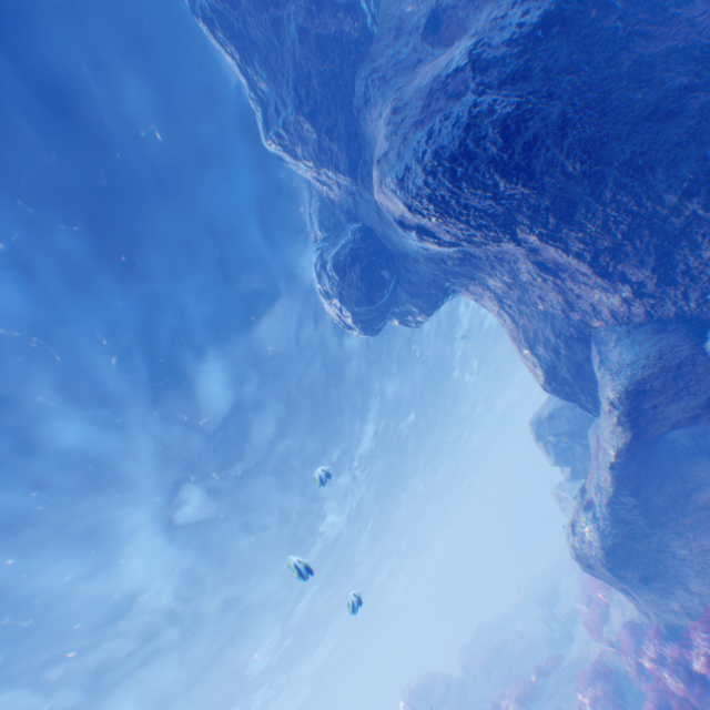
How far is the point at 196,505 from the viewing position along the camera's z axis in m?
13.4

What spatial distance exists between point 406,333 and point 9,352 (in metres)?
15.5

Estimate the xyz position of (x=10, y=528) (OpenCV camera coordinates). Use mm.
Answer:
(-8680, 4375, 8945)

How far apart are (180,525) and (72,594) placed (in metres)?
3.35

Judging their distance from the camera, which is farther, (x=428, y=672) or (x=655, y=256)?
(x=428, y=672)

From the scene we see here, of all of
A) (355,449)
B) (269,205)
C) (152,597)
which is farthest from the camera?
(355,449)

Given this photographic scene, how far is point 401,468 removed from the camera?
2842 centimetres

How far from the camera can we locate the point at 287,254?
11.4 metres

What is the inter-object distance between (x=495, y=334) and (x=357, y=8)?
2730cm

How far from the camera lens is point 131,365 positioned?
933cm

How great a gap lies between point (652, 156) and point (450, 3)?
14.6 feet

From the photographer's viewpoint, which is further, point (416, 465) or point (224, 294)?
point (416, 465)

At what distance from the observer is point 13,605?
991 centimetres

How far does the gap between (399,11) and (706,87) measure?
5.30 meters

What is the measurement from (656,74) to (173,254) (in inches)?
379

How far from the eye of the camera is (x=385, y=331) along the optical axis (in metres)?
17.6

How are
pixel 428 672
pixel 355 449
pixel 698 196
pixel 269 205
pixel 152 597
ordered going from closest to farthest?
pixel 698 196
pixel 269 205
pixel 152 597
pixel 355 449
pixel 428 672

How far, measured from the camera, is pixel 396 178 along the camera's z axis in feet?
20.2

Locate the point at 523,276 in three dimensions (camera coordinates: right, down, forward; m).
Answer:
(3.71, -1.72, 7.83)

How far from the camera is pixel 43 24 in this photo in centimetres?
584

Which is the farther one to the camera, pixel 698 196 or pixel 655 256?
pixel 655 256

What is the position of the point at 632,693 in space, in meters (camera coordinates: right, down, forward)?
(7.43, 9.06, 9.49)

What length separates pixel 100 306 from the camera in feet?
26.9
